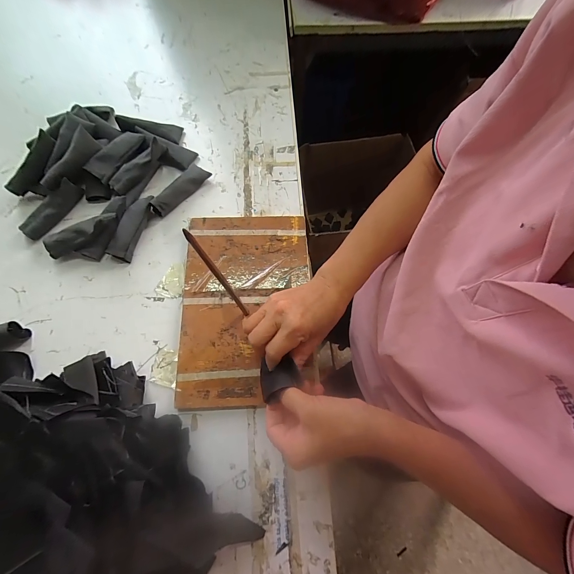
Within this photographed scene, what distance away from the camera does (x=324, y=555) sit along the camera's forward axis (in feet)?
1.047

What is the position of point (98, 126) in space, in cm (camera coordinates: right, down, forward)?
(-30.8, -26.2, 46.1)

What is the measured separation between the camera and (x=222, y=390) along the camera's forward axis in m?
0.360

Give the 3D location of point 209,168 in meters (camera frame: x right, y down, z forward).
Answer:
(-0.132, -0.201, 0.480)

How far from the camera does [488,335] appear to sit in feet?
0.697

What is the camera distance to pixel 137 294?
1.358 ft

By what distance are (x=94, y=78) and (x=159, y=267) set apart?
43.9 cm

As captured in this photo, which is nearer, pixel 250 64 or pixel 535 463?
pixel 535 463

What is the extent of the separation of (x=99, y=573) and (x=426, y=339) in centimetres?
36.1

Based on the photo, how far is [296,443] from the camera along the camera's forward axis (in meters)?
0.250

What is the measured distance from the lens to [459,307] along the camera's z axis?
23.3 centimetres

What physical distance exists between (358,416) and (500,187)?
0.216 meters

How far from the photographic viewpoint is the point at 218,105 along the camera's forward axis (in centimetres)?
53.4

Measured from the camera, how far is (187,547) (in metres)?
0.282

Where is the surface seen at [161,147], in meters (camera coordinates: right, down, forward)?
(-0.202, -0.224, 0.455)

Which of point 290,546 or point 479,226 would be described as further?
point 290,546

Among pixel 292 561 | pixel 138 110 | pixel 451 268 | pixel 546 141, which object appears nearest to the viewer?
pixel 546 141

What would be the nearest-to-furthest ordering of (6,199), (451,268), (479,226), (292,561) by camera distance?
(479,226) → (451,268) → (292,561) → (6,199)

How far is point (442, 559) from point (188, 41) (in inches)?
64.67

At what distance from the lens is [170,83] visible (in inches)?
21.72

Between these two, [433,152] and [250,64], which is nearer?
[433,152]

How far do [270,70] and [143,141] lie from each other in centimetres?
29.3

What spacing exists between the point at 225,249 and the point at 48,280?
0.868 ft
